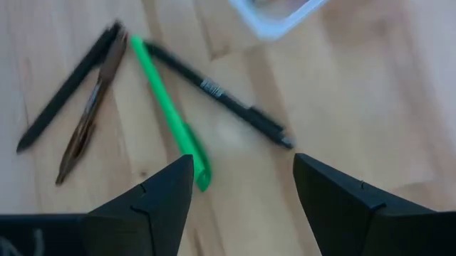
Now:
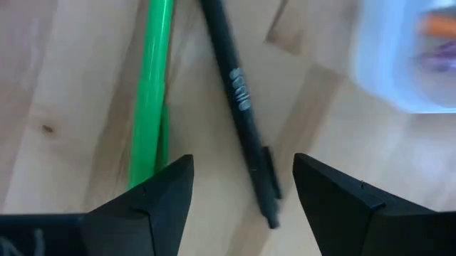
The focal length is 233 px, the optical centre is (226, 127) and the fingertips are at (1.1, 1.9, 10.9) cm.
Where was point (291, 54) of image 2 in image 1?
[227, 55]
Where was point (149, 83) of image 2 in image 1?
[171, 116]
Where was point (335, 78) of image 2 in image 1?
[260, 48]
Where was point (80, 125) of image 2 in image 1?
[156, 161]
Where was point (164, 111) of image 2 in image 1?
[189, 127]
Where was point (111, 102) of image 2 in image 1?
[162, 139]
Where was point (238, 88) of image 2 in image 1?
[210, 88]
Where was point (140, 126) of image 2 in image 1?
[180, 140]
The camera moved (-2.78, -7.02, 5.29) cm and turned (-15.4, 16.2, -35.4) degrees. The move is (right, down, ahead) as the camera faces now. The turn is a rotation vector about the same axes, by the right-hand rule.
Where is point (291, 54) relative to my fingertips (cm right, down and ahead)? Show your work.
Match in image 1: (227, 55)
Lens distortion: small
With the camera's turn undone = (227, 55) rotated by (15.4, -16.2, 35.4) degrees = (229, -24)
Disparity in y = -24 - 54 = -78 px
Pixels from centre = -24 - 127 = -151 px
Depth = (focal length × move down - pixels from centre × move ahead) / disparity = (233 × (-7.02) - (-151) × 5.29) / (-78) = (-1635.66 - (-798.79)) / (-78) = -836.87 / (-78) = 10.7 cm
Right of the camera = (x - centre x) × depth / focal length = (291 - 226) × 10.7 / 233 = 3.0 cm
Down from the camera = (y - centre y) × depth / focal length = (54 - 127) × 10.7 / 233 = -3.4 cm
From the fingertips = (right, down, depth) - fingertips = (3.0, -3.4, 10.7) - (1.1, 1.9, 10.9) = (1.9, -5.3, -0.2) cm
Between the fingers? no
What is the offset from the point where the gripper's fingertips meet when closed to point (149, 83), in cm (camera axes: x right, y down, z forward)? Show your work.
Match in image 1: (171, 116)
Lens distortion: small
With the camera's turn undone = (171, 116) rotated by (15.4, -16.2, 35.4) degrees = (133, -9)
Disparity in y = -9 - 83 = -92 px
Pixels from centre = -9 - 127 = -136 px
Depth = (focal length × move down - pixels from centre × move ahead) / disparity = (233 × (-7.02) - (-136) × 5.29) / (-92) = (-1635.66 - (-719.44)) / (-92) = -916.22 / (-92) = 10.0 cm
Right of the camera = (x - centre x) × depth / focal length = (149 - 226) × 10.0 / 233 = -3.3 cm
Down from the camera = (y - centre y) × depth / focal length = (83 - 127) × 10.0 / 233 = -1.9 cm
From the fingertips = (right, down, depth) - fingertips = (-3.3, -1.9, 10.0) - (1.1, 1.9, 10.9) = (-4.4, -3.8, -0.9) cm
Between the fingers? no
